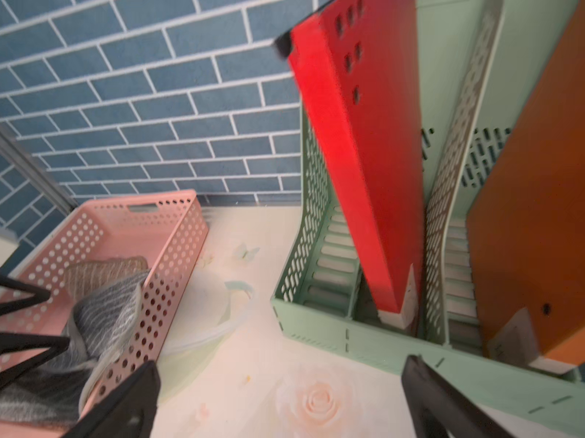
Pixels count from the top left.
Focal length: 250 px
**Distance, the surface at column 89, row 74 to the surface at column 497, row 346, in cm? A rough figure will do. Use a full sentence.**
The surface at column 89, row 74 and the surface at column 497, row 346 are 67 cm apart.

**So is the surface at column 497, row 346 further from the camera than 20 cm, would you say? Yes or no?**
Yes

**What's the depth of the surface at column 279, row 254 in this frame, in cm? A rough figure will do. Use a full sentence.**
From the lens, the surface at column 279, row 254 is about 42 cm away.

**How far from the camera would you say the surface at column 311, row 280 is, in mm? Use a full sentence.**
The camera is separated from the surface at column 311, row 280 by 372 mm.

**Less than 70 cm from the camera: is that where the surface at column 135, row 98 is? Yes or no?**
Yes

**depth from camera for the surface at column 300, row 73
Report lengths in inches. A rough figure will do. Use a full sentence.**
In this image, the depth of the surface at column 300, row 73 is roughly 5 in.

